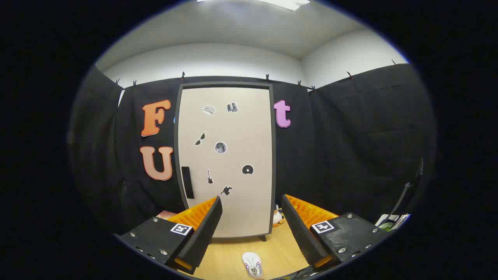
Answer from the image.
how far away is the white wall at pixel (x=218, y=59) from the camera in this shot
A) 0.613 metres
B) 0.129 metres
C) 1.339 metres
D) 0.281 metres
C
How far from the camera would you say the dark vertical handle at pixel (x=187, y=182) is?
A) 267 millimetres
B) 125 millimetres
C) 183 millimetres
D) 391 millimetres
D
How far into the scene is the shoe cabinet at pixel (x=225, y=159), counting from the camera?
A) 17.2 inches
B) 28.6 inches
A
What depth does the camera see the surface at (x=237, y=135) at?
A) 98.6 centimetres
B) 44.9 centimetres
B
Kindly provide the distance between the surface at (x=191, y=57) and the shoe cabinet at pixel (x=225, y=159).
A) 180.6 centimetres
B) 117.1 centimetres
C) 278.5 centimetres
A
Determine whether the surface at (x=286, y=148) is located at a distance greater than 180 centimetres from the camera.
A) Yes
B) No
B
